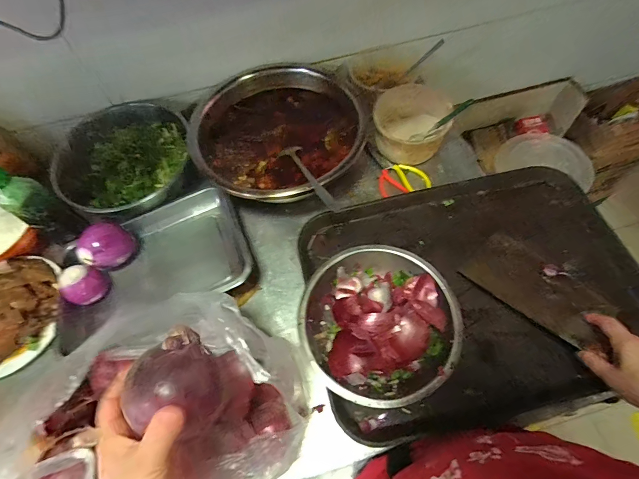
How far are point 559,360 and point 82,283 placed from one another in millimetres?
772

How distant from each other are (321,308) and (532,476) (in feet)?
1.217

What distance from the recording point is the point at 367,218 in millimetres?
663

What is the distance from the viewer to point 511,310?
565mm

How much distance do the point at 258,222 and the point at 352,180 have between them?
0.211m

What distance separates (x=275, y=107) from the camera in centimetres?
75.2

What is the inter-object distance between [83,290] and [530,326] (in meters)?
0.738

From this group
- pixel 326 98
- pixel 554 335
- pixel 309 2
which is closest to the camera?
pixel 554 335

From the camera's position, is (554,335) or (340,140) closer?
(554,335)

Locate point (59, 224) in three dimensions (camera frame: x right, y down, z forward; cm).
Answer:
(-48.0, -2.8, 63.8)

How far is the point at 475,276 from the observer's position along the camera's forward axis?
0.600 meters

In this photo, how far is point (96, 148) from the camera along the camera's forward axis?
744 millimetres

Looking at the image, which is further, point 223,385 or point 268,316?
point 268,316

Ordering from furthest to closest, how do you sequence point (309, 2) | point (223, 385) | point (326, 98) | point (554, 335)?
point (309, 2) → point (326, 98) → point (554, 335) → point (223, 385)

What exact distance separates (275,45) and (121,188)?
0.517 metres

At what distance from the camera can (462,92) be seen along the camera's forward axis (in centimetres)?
119.1

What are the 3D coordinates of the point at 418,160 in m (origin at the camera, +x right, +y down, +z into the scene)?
(0.207, -0.164, 0.721)

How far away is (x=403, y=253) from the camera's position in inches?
22.57

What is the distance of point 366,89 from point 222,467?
691 millimetres

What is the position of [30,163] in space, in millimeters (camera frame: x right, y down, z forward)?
(-652, -172, 780)

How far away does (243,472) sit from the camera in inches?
16.30

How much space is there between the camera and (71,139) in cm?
70.4

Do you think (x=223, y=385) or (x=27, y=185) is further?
(x=27, y=185)
